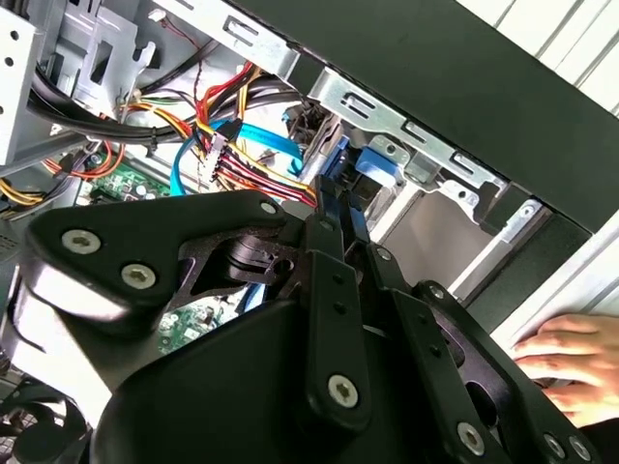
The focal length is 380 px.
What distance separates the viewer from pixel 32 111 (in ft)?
0.632

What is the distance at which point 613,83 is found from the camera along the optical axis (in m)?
0.285

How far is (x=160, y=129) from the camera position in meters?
0.258

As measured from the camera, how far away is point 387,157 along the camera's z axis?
0.154 meters

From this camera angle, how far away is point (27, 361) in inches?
2.92

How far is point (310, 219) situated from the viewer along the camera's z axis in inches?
4.82

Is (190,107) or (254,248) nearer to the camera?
(254,248)

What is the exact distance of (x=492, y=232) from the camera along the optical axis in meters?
0.154

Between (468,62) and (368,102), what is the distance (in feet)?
0.114

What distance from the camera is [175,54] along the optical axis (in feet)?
0.946

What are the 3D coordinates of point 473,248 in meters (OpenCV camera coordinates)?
(0.078, 0.009, 0.179)

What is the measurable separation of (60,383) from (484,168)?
0.471 ft

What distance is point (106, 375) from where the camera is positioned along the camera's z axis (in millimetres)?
62

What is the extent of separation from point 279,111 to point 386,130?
0.177 metres

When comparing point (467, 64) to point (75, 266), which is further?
point (467, 64)

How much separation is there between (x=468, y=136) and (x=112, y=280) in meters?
0.121

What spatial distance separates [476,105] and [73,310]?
0.130 m

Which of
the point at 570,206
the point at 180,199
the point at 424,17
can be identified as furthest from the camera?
the point at 570,206

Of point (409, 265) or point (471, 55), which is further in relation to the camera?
point (409, 265)

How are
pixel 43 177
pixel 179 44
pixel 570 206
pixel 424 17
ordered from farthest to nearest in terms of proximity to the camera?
pixel 43 177
pixel 179 44
pixel 570 206
pixel 424 17

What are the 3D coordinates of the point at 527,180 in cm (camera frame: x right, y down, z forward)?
(8.1, -1.8, 14.0)

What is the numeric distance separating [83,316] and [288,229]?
6.4 centimetres

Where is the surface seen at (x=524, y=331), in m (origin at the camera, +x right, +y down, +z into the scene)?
(0.217, 0.101, 0.379)
